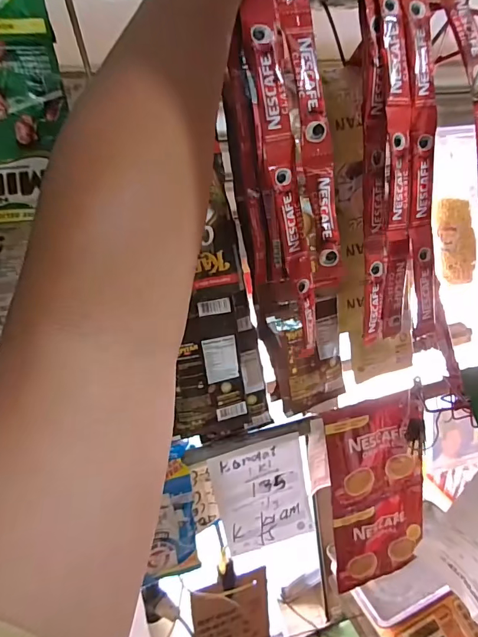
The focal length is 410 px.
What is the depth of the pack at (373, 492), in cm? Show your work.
Endpoints: (370, 399), (387, 574)
True span ≈ 23.2 cm
Span in the image = √((387 - 370)² + (574 - 399)²) = 176 px
Distance = focal length × true span / span in the image = 410 × 23.2 / 176 = 54.0 cm
